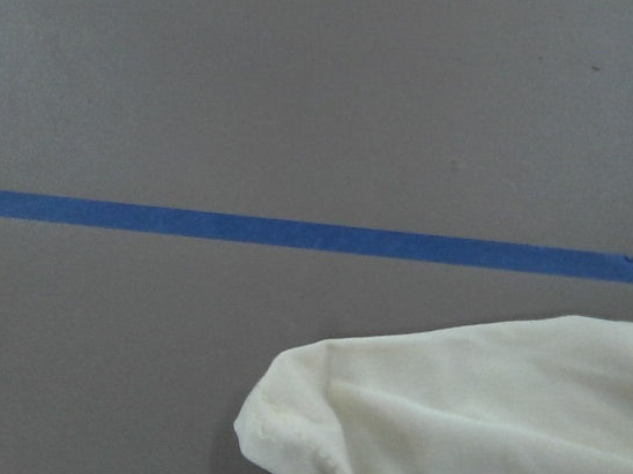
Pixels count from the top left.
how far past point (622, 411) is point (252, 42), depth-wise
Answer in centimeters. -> about 5.0cm
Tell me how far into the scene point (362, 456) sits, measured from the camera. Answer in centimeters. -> about 16.2cm
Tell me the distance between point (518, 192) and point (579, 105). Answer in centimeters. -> about 4.5cm
